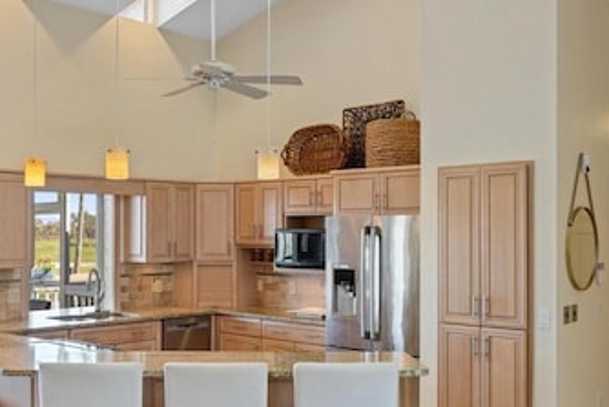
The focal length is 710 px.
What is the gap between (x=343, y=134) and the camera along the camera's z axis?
6.60 m

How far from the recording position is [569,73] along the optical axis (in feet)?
16.1

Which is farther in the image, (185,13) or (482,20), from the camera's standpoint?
(185,13)

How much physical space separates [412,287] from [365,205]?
2.90ft

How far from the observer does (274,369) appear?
3263mm

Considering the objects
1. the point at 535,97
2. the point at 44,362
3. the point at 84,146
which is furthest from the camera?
the point at 84,146

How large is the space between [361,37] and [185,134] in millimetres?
2050

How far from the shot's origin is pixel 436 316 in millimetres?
5141

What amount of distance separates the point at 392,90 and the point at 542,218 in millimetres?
2286

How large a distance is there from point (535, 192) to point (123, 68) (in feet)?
13.2

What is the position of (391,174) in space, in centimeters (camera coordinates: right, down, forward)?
(67, -23, 580)

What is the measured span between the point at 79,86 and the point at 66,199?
110 centimetres

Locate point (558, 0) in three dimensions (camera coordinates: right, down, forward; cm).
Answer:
(158, -127, 481)

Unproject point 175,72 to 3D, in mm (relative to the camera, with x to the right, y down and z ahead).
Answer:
(-1346, -1366, 7361)

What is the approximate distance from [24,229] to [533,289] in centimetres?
396

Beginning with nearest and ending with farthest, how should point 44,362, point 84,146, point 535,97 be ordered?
point 44,362 → point 535,97 → point 84,146

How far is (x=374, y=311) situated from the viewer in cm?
553

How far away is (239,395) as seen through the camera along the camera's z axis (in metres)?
2.97

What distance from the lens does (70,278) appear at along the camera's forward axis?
669 cm

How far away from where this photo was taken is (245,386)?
9.74 ft

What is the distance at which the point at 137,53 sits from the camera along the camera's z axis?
22.9 feet

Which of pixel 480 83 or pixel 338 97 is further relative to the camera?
pixel 338 97

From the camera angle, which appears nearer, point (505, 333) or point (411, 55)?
point (505, 333)
